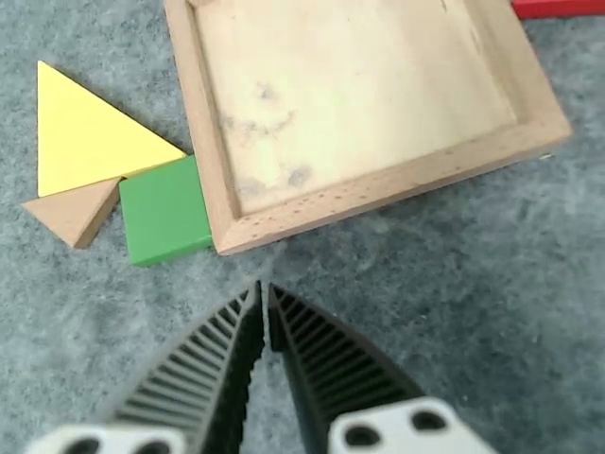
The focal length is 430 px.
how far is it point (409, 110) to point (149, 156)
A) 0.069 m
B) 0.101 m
B)

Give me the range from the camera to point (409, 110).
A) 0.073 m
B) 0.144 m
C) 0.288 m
B)

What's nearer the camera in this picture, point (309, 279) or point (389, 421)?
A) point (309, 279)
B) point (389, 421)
B)

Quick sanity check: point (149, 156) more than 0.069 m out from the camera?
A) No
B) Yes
B)

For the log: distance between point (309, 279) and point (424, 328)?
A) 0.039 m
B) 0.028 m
A)

